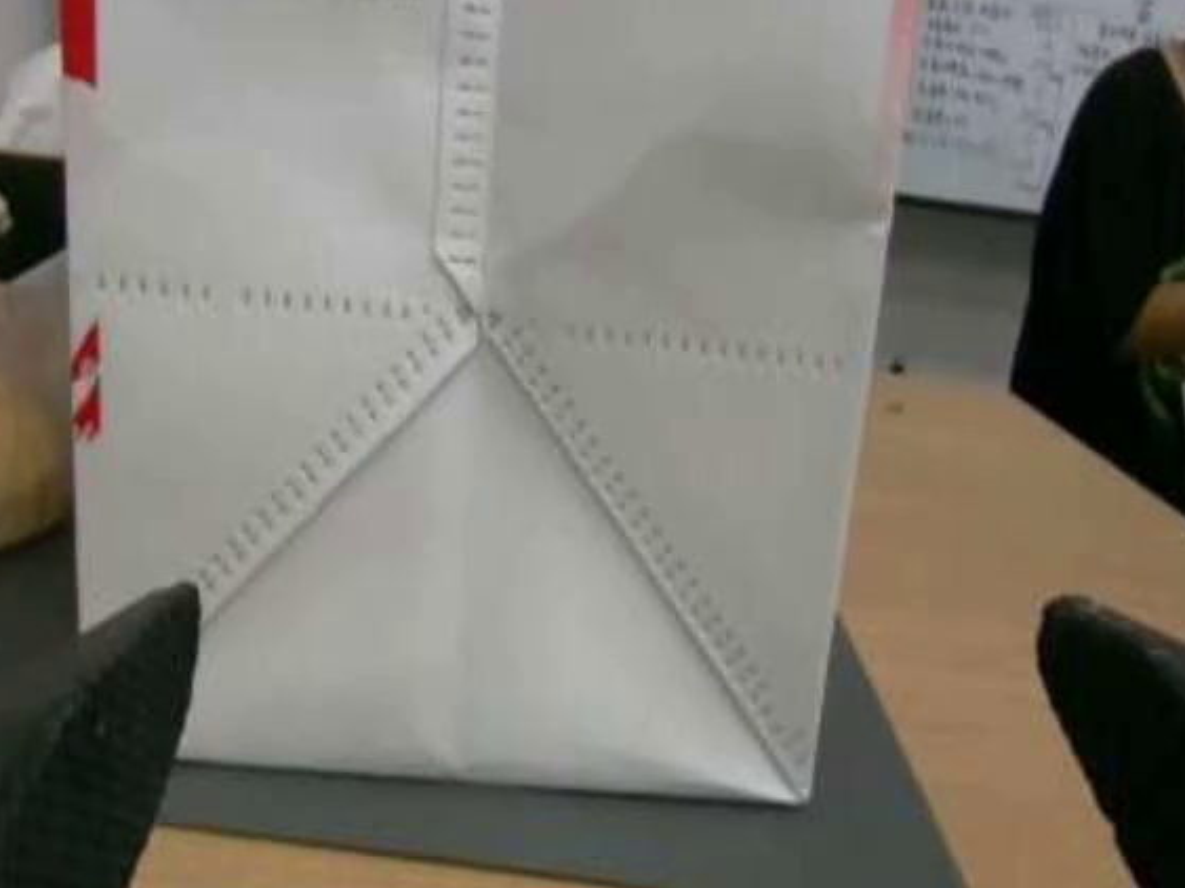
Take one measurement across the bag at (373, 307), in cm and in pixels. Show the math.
True size ≈ 19.0 cm
Edge pixels: (72, 307), (878, 307)
Size in the image = 878 − 72 = 806 px
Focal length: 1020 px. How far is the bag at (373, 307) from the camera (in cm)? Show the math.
Depth = focal length × true size ÷ size in the image = 1020 × 19.0 ÷ 806 = 24.0 cm
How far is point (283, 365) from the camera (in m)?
0.241
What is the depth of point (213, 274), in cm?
23.5
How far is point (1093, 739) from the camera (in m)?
0.112
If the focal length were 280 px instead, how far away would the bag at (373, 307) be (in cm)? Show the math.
Depth = focal length × true size ÷ size in the image = 280 × 19.0 ÷ 806 = 6.6 cm
